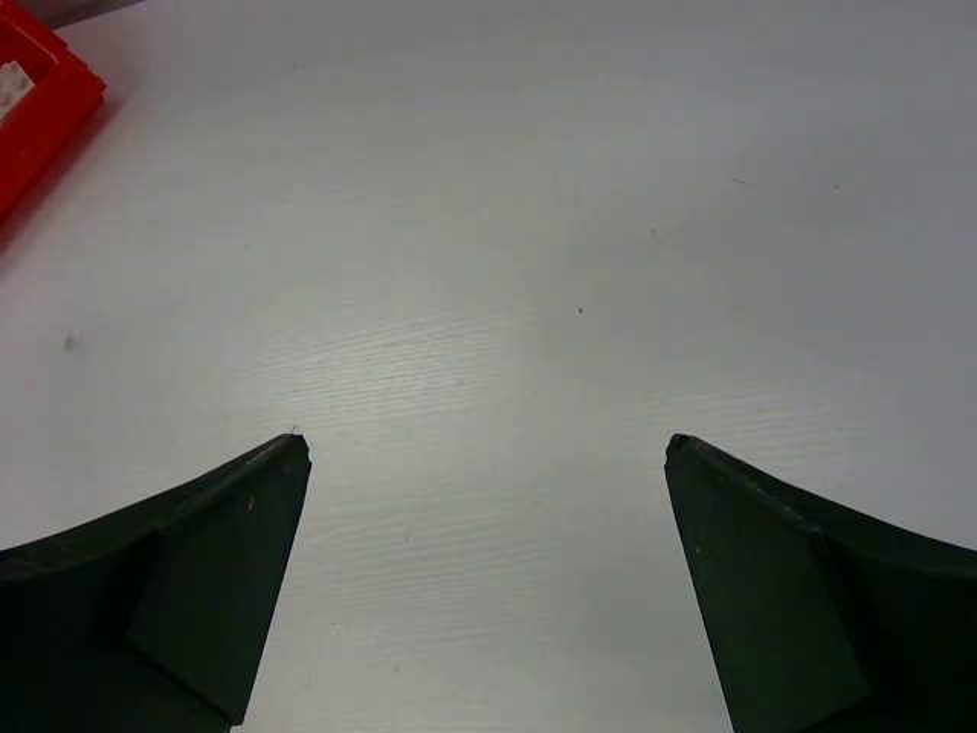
Say whether the red tray seen at (41,121) is less than 1000 mm from the pincer tips.
yes

